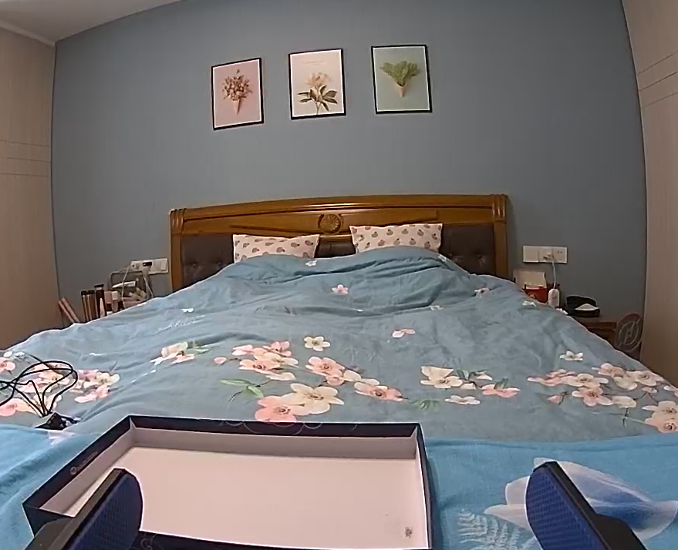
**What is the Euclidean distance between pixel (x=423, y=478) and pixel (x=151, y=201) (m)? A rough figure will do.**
Around 2.6 m

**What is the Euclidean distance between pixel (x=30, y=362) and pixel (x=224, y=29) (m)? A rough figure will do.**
Around 2.2 m

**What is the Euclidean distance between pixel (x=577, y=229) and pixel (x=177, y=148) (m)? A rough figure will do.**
Around 2.3 m

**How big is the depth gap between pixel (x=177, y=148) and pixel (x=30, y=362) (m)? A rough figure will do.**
Around 1.5 m

